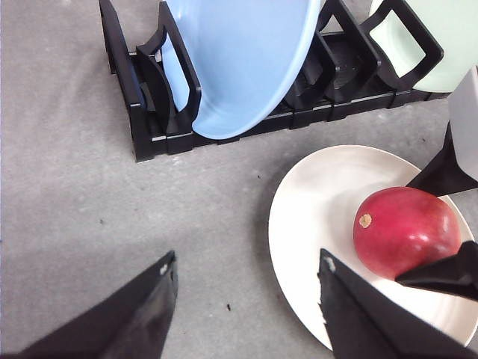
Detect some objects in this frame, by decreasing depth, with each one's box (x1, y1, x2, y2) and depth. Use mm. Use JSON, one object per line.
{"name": "black dish rack", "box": [99, 0, 448, 162], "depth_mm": 419}
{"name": "white plate", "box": [370, 0, 478, 92], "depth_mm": 403}
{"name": "white plate", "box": [269, 145, 478, 349], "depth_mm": 327}
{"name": "light blue plate", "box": [161, 0, 320, 139], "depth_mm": 289}

